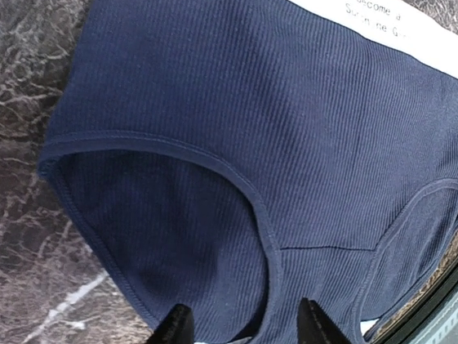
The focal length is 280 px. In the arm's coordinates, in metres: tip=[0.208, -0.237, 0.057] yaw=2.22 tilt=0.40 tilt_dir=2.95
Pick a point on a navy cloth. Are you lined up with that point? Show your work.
Navy cloth: pixel (249, 158)
Where the gripper would land: (220, 267)
Error right in the image ≈ 0.015 m
Error up in the image ≈ 0.051 m
Image right, in the arm's axes = (cos(yaw), sin(yaw)) = (cos(2.22), sin(2.22)) = (-0.605, 0.797)
Image up, in the arm's axes = (-sin(yaw), cos(yaw)) = (-0.797, -0.605)
Move = error right · image right + error up · image up = 0.015 · (-0.605, 0.797) + 0.051 · (-0.797, -0.605) = (-0.050, -0.019) m
Target = tip + move = (0.208, -0.237) + (-0.050, -0.019) = (0.158, -0.256) m
Distance to move = √((-0.050)² + (-0.019)²) = 0.053 m
Lined up (within 0.02 m)? 0.053 ≥ 0.02, so no
